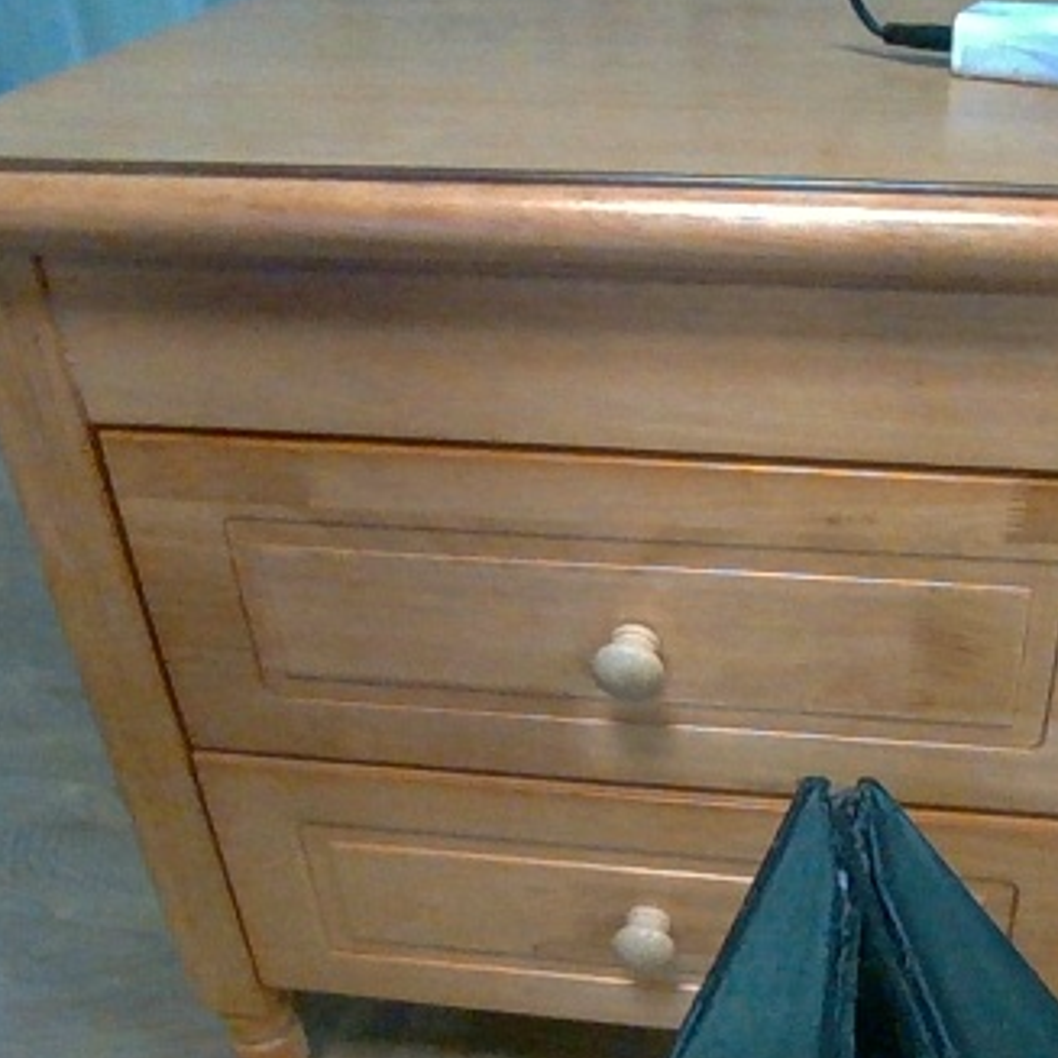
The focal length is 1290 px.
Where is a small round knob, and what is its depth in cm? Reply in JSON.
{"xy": [629, 661], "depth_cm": 44.8}
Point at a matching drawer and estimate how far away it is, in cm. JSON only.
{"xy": [635, 943], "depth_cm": 53.4}
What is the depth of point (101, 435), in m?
0.452
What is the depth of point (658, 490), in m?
0.433
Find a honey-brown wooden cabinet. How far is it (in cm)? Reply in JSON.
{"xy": [642, 215], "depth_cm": 37.0}
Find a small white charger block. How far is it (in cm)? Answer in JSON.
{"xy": [1030, 40], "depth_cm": 45.3}
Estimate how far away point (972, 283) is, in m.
0.373
